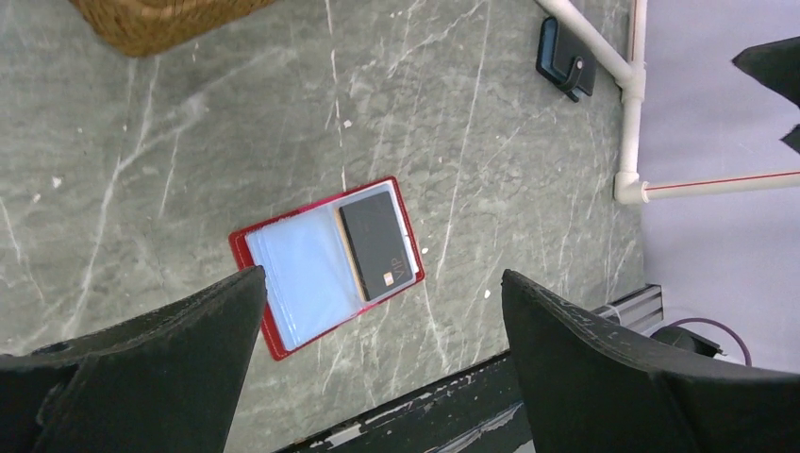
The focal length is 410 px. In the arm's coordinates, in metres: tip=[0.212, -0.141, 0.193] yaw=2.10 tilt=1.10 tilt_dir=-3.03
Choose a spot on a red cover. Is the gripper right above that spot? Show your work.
Red cover: at (240, 249)
Spot straight below the gripper: (231, 265)
Offset right in the picture: about 0.003 m
Offset up in the picture: about 0.011 m
Picture right, in the arm's axes = (cos(yaw), sin(yaw)) = (cos(2.10), sin(2.10)) = (-0.505, 0.863)
Picture up, in the arm's axes = (-sin(yaw), cos(yaw)) = (-0.863, -0.505)
Move = offset right * picture right + offset up * picture up = 0.003 * (-0.505, 0.863) + 0.011 * (-0.863, -0.505) = (-0.011, -0.003) m
Goal = tip + move = (0.212, -0.141) + (-0.011, -0.003) = (0.201, -0.144) m
Length of the move = sqrt((-0.011)^2 + (-0.003)^2) = 0.011 m
Lined up (within 0.02 m)? 0.011 < 0.02, so yes
